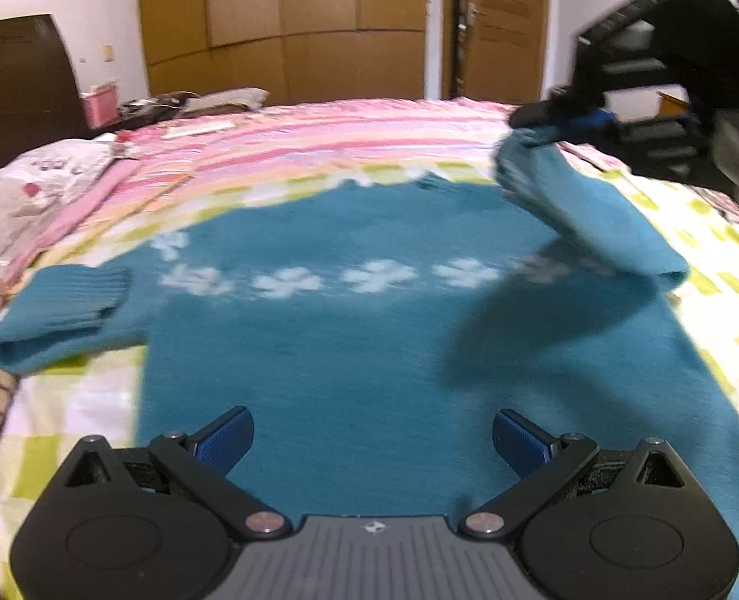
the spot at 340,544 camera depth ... 5.2 cm
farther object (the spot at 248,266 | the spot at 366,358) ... The spot at 248,266
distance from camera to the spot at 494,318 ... 25.7 cm
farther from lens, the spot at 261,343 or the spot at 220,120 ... The spot at 220,120
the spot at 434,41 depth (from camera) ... 216.4 cm
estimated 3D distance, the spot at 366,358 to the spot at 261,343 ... 7.0 cm
